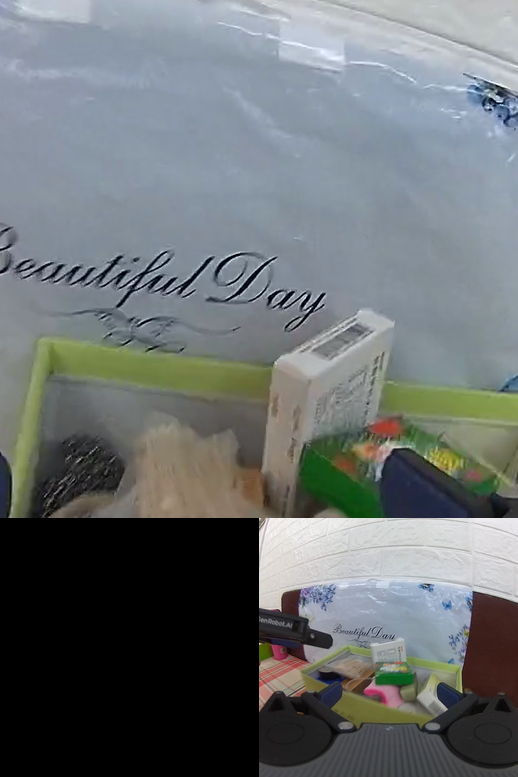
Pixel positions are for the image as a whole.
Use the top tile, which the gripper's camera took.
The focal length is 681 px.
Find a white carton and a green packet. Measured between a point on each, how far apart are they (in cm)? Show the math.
White carton: at (331, 395), depth: about 28.0 cm
Green packet: at (349, 468), depth: about 26.1 cm
Gap in the image plane: about 2.8 cm
Depth gap = 28.0 - 26.1 = 1.9 cm
Total distance = sqrt(gap in the image plane^2 + depth gap^2) = sqrt(2.8^2 + 1.9^2) = 3.4 cm
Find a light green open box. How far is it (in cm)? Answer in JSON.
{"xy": [149, 360], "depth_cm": 32.1}
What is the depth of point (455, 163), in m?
0.29
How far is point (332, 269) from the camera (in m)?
0.31
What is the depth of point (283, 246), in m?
0.31
